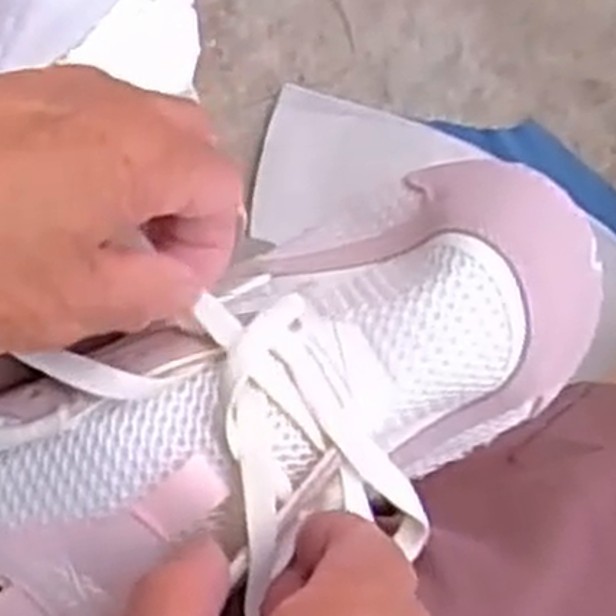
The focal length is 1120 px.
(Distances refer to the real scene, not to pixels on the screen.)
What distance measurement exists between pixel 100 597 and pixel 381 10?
52.6 centimetres

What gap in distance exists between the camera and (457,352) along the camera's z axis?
322 millimetres

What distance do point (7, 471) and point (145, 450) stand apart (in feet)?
0.135

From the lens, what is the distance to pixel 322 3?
0.726 meters

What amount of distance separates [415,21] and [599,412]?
351 millimetres

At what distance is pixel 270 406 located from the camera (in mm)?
317

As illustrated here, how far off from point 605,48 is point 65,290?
22.86 inches

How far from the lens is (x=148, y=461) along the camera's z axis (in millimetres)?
316

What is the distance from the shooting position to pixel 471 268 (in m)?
0.321

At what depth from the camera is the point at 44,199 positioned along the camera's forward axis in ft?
0.777

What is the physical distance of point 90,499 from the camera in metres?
0.317

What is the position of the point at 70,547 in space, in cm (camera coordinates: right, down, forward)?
(-6.7, 6.6, 32.1)

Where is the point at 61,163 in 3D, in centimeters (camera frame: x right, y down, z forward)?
(-5.3, -3.1, 23.9)

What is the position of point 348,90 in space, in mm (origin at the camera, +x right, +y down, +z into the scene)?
(27, -142, 730)

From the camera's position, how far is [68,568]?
0.324 meters

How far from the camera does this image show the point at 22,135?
0.237m
